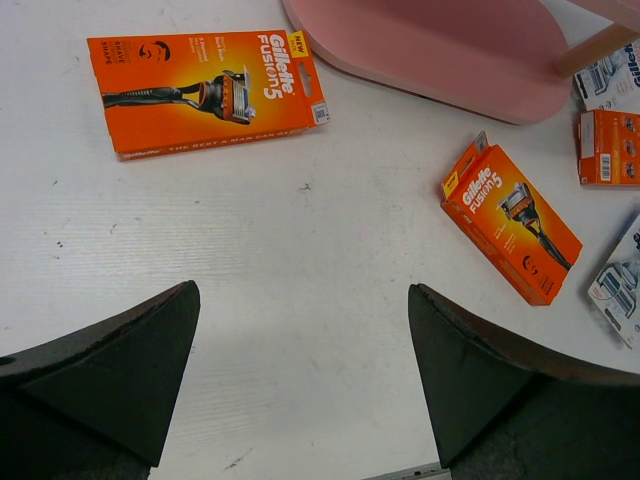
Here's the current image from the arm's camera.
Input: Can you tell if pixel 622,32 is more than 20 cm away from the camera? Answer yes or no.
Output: yes
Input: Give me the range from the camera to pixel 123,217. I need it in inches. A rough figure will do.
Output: 13 in
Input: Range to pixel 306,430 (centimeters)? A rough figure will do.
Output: 36 cm
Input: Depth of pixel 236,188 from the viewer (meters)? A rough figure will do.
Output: 0.37 m
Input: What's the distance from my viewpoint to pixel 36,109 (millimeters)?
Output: 317 mm
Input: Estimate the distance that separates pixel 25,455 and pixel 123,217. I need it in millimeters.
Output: 294 mm
